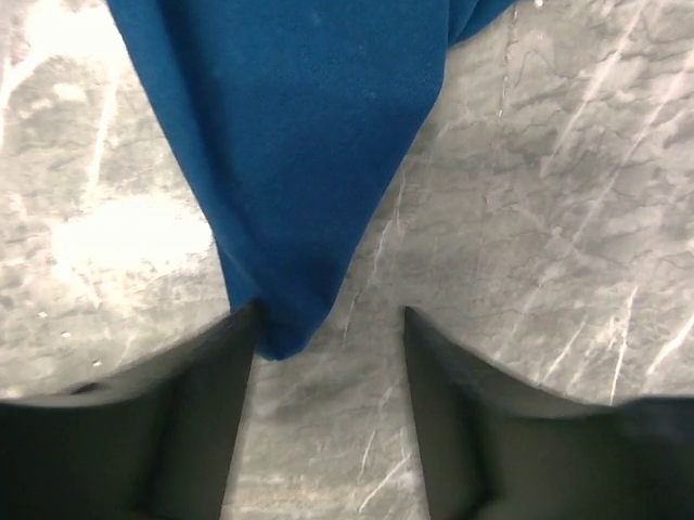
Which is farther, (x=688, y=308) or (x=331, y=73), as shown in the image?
(x=688, y=308)

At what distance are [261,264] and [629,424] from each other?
13.2 cm

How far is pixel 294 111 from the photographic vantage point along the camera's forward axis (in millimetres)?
140

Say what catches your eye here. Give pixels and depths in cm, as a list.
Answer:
- navy t-shirt (304, 163): 14.6 cm

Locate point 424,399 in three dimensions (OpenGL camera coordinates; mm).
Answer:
(20, -35, -107)

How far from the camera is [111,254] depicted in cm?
15.1

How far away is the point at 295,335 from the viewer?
0.168 metres

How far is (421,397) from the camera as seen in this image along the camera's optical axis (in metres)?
0.113

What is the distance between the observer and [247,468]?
0.624 ft

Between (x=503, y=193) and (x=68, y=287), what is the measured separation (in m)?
0.166

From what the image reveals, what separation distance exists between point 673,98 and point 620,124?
0.072 ft

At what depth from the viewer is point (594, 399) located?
0.203m

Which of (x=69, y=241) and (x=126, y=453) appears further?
(x=69, y=241)

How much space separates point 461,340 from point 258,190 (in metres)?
0.105

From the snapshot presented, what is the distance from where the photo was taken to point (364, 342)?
0.579 ft

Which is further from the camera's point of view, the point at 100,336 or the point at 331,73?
the point at 100,336

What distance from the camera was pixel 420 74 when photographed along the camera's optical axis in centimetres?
14.0

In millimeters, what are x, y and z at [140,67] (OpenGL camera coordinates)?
(-64, 61, -131)
